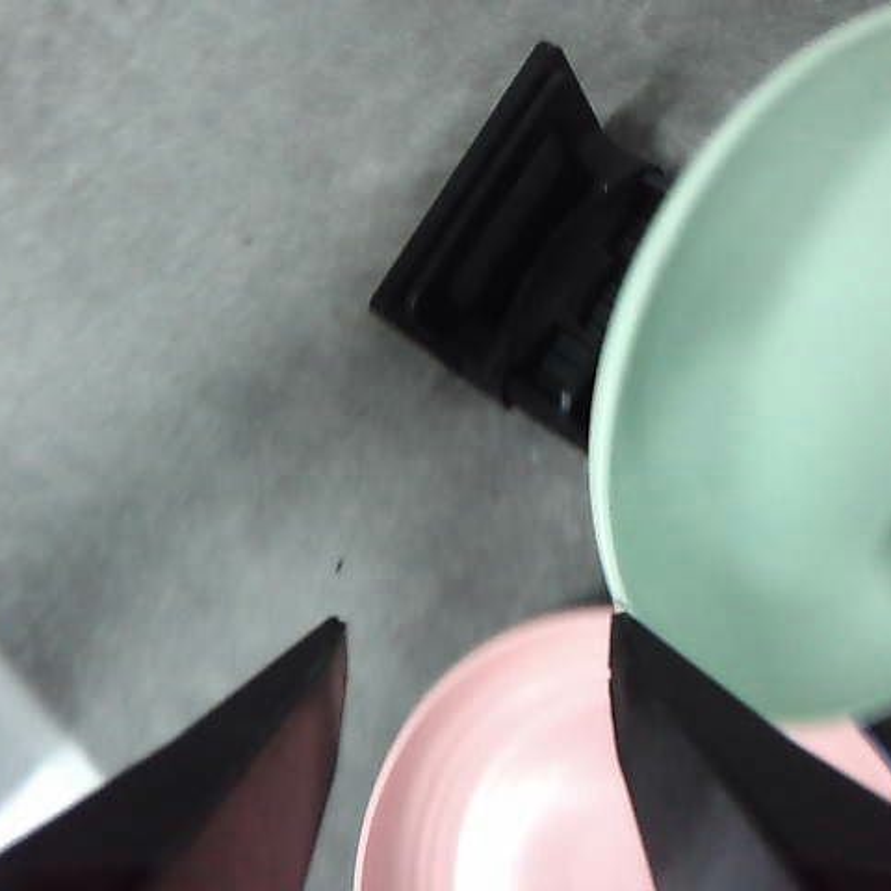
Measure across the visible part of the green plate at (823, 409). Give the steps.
Actual size ≈ 18.8 cm
Edge pixels: (821, 39), (821, 715)
Size in pixels = 715 - 39 = 676 px
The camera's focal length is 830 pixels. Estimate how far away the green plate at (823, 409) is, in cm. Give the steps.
Depth = focal length × actual size / size in pixels = 830 × 18.8 / 676 = 23.1 cm
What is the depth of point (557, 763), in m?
0.328
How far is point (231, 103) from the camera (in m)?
0.466
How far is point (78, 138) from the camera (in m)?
0.503
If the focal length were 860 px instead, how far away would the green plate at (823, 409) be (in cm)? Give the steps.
Depth = focal length × actual size / size in pixels = 860 × 18.8 / 676 = 23.9 cm
